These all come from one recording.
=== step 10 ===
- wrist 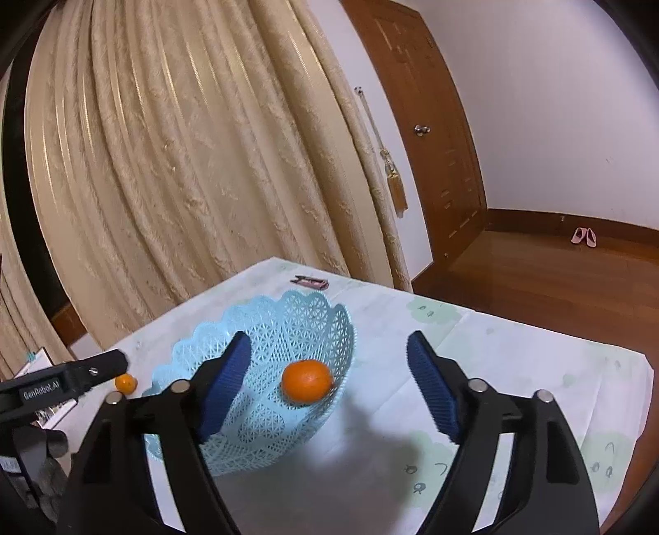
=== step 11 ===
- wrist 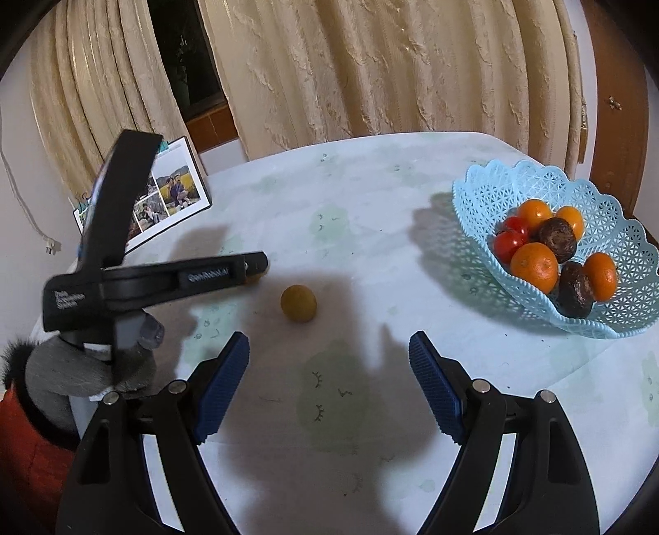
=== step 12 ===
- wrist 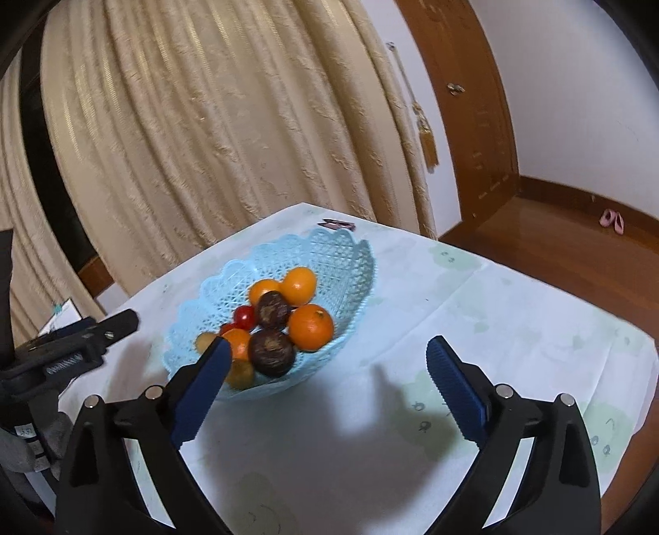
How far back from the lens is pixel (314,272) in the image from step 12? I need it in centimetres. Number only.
28.8

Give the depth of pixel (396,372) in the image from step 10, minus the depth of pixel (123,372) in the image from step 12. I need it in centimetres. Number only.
-8.9

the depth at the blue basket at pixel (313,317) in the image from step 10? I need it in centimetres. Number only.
25.2

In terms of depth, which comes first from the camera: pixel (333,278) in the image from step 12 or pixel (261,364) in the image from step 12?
pixel (261,364) in the image from step 12

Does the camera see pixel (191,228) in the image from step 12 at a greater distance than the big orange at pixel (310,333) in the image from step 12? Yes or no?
yes

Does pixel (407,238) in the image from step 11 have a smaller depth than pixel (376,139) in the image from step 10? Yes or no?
yes

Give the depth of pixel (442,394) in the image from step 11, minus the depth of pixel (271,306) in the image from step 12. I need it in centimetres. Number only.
-16.1

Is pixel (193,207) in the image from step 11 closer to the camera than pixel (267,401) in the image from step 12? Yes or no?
no

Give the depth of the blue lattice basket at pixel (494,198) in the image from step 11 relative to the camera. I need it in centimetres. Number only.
20.1

